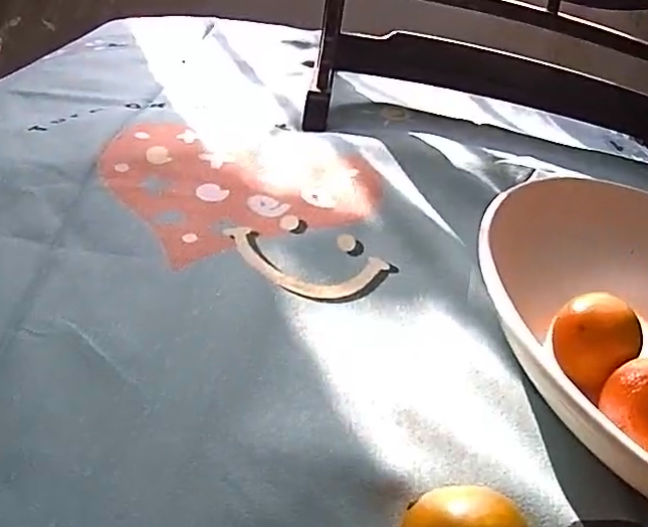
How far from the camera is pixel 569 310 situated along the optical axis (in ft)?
0.758

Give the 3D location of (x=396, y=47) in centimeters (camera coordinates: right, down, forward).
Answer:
(5.9, -17.4, 47.3)

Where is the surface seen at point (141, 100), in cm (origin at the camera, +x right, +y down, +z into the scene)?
(-12.7, -12.0, 42.0)

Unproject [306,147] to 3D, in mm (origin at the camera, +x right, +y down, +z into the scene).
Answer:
(-10, -73, 382)

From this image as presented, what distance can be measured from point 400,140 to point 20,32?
818 mm

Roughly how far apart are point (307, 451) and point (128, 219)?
151 millimetres

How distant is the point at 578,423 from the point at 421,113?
334 millimetres

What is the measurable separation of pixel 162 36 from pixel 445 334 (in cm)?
46.0

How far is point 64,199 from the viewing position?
0.291 metres

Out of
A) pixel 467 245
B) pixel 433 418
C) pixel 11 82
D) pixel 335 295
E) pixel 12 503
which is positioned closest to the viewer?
pixel 12 503

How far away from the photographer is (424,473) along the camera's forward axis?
0.197 metres

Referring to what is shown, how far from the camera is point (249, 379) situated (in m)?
0.221

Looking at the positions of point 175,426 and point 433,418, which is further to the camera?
point 433,418

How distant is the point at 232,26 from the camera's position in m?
0.636

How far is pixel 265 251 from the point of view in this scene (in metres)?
0.286

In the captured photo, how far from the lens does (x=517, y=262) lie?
28.8 cm

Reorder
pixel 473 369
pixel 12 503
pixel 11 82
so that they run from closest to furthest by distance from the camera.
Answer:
pixel 12 503 < pixel 473 369 < pixel 11 82

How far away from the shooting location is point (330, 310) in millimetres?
262

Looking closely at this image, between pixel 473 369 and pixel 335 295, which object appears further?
pixel 335 295

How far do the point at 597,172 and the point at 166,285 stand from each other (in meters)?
0.343

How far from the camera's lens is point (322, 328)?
25.1 centimetres

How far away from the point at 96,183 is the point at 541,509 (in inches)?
10.12

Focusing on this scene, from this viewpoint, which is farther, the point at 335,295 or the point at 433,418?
the point at 335,295
